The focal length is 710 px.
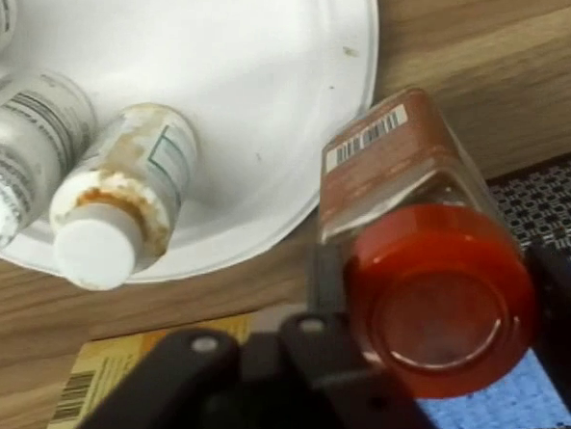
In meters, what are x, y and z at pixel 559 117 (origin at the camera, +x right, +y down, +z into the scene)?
(0.118, -0.042, 0.299)

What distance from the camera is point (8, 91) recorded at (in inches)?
10.55

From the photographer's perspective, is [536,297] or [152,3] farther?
[152,3]

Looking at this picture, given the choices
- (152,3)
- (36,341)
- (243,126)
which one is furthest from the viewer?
(36,341)

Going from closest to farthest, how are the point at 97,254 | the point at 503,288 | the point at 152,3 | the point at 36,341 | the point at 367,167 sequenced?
1. the point at 503,288
2. the point at 367,167
3. the point at 97,254
4. the point at 152,3
5. the point at 36,341

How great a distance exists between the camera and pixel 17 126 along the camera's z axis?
0.815 feet

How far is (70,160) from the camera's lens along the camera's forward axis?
10.77 inches

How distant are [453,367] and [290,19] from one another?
17.2 cm

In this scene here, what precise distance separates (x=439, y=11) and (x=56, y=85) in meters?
0.158

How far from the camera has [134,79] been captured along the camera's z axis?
11.76 inches

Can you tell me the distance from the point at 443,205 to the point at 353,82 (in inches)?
5.08

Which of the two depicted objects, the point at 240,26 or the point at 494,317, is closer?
the point at 494,317

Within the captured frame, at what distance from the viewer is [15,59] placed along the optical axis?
297 mm

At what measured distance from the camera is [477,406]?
272 mm

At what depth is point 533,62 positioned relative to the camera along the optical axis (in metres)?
0.289

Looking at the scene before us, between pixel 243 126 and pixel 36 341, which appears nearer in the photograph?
pixel 243 126

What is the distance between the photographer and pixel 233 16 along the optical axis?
283 millimetres

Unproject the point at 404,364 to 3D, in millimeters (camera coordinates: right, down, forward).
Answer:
(26, 33, 156)

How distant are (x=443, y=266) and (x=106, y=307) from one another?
24.4 cm

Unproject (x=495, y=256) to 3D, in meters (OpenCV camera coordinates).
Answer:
(0.044, 0.009, 0.147)

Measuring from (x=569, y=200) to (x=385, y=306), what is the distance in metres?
0.152

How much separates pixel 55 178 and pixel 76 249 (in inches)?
1.74

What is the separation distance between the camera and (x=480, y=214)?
0.156 metres
